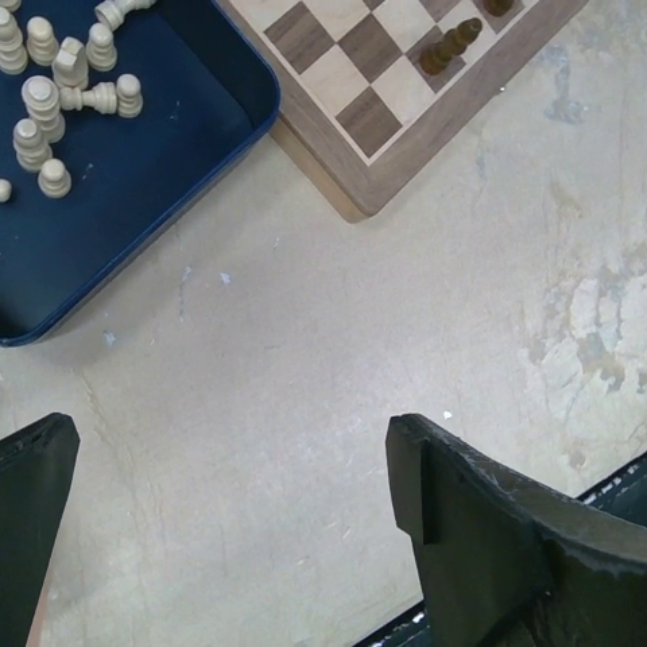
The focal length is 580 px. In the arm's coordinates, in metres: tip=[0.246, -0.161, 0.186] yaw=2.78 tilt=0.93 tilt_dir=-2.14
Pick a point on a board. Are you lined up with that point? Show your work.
Board: pixel (372, 115)
Where the gripper would land if it went straight down: (165, 397)
Gap right in the image: about 0.110 m
Gap up in the image: about 0.159 m
Image right, in the arm's axes = (cos(yaw), sin(yaw)) = (cos(2.78), sin(2.78)) = (-0.935, 0.354)
Image up, in the arm's axes = (-sin(yaw), cos(yaw)) = (-0.354, -0.935)
Move = gap right * image right + gap up * image up = 0.110 * (-0.935, 0.354) + 0.159 * (-0.354, -0.935) = (-0.159, -0.110) m
Target = tip + move = (0.246, -0.161) + (-0.159, -0.110) = (0.087, -0.271) m
Distance to move = sqrt((-0.159)^2 + (-0.110)^2) = 0.193 m
Lined up (within 0.02 m)? 0.193 >= 0.02, so no
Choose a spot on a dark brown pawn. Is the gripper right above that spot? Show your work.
Dark brown pawn: pixel (437, 57)
Where the gripper would land if it went straight down: (165, 397)
Gap right in the image: about 0.145 m
Gap up in the image: about 0.193 m
Image right, in the arm's axes = (cos(yaw), sin(yaw)) = (cos(2.78), sin(2.78)) = (-0.935, 0.354)
Image up, in the arm's axes = (-sin(yaw), cos(yaw)) = (-0.354, -0.935)
Move = gap right * image right + gap up * image up = 0.145 * (-0.935, 0.354) + 0.193 * (-0.354, -0.935) = (-0.204, -0.129) m
Target = tip + move = (0.246, -0.161) + (-0.204, -0.129) = (0.042, -0.290) m
Distance to move = sqrt((-0.204)^2 + (-0.129)^2) = 0.241 m
Lined up (within 0.02 m)? 0.241 >= 0.02, so no
